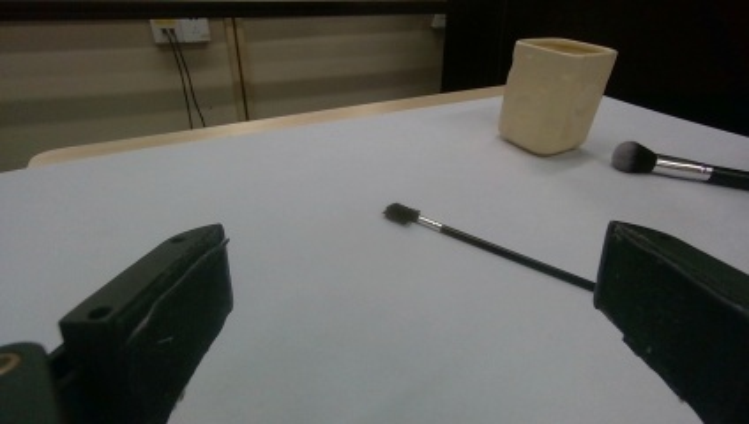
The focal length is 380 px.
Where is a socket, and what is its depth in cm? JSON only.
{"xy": [191, 30], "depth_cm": 125.2}
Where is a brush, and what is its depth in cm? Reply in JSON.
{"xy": [403, 216], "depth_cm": 30.8}
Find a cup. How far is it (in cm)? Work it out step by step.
Position in the image: (560, 71)
Edges: (505, 85), (597, 106)
Size in the image = sqrt((597 - 505)^2 + (106 - 85)^2) = 94 px
Actual size ≈ 9.6 cm
Distance = focal length * actual size / size in the image = 380 * 9.6 / 94 = 38.8 cm
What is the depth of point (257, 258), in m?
0.262
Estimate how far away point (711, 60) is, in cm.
74.1
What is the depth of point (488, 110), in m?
0.547
